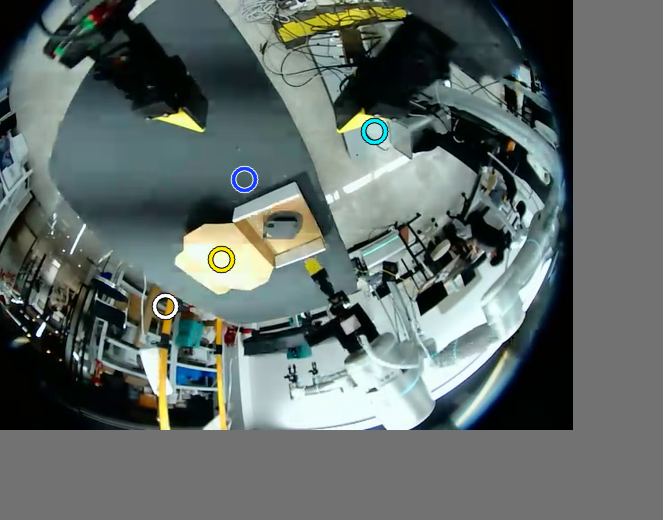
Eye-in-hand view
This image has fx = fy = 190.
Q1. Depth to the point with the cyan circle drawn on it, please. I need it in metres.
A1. The point with the cyan circle drawn on it sits about 0.971 meters away.

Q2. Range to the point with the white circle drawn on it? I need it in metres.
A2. 2.253 meters.

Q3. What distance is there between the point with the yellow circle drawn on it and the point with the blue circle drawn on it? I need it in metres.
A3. Roughly 0.201 meters.

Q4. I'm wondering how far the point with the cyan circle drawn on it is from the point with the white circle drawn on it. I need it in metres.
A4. Just about 3.375 meters.

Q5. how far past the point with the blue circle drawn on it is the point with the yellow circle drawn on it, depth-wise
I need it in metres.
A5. I'd say 0.059 meters.

